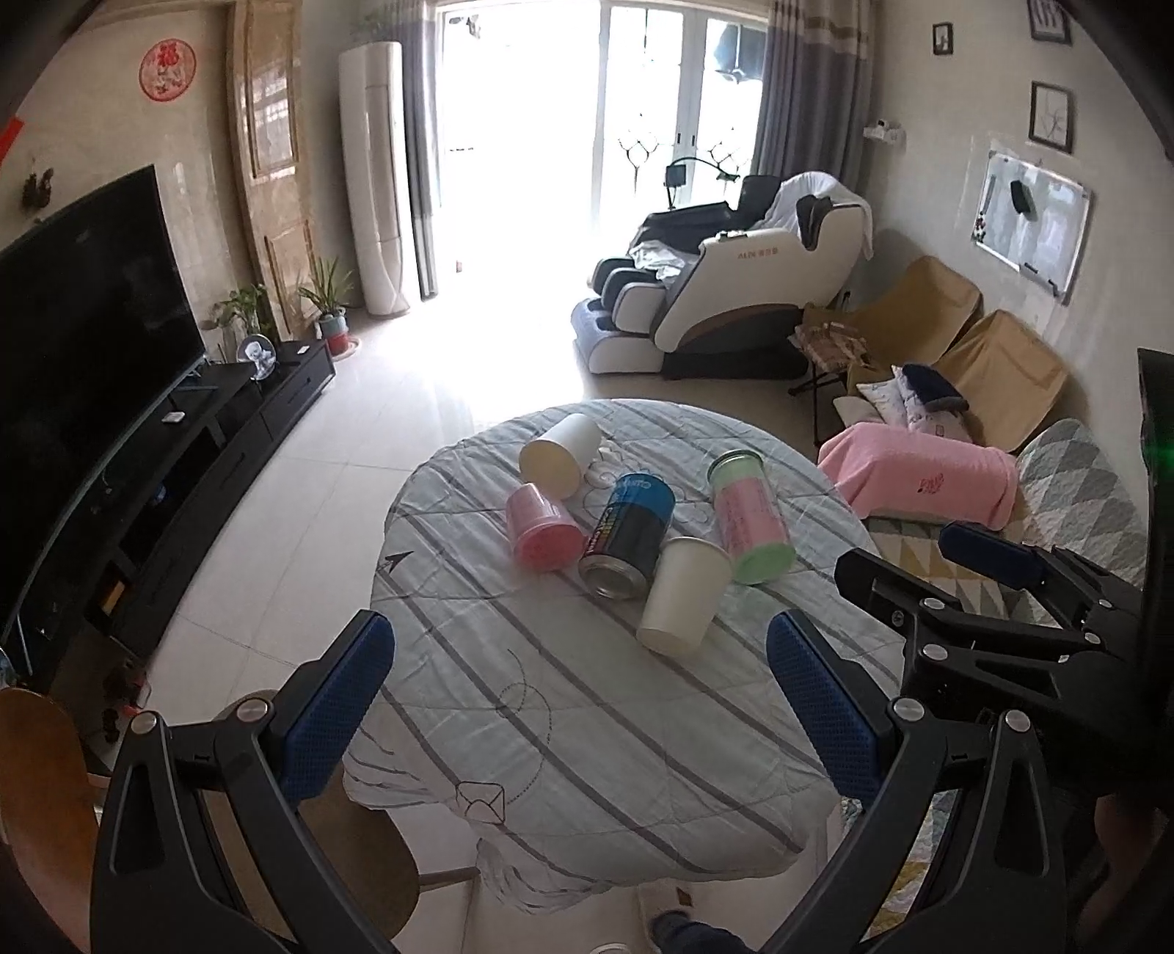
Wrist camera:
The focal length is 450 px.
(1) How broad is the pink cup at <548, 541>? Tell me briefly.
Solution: 6.1 cm
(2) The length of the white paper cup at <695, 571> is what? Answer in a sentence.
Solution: I'd say 10.2 cm.
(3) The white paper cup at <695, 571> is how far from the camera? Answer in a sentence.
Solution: I'd say 36.3 cm.
